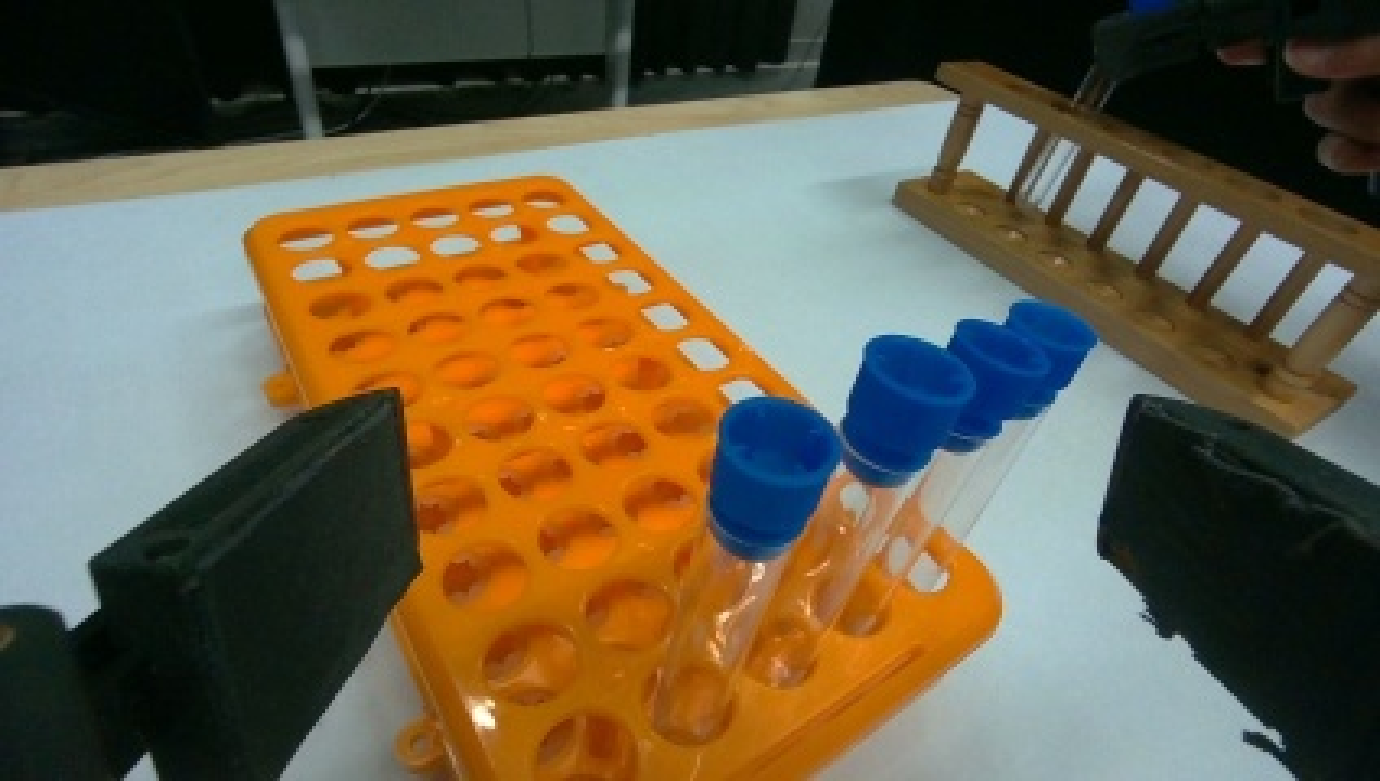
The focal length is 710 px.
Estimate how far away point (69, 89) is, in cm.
144.5
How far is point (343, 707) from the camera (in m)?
0.174
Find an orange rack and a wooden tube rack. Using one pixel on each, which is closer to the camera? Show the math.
Orange rack: pixel (473, 297), depth ≈ 23.1 cm
Wooden tube rack: pixel (1215, 353), depth ≈ 33.5 cm
Compare the depths: 23.1 < 33.5
Closer to the camera: orange rack
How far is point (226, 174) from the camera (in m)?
0.401
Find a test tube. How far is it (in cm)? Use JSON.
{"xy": [890, 398], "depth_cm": 8.9}
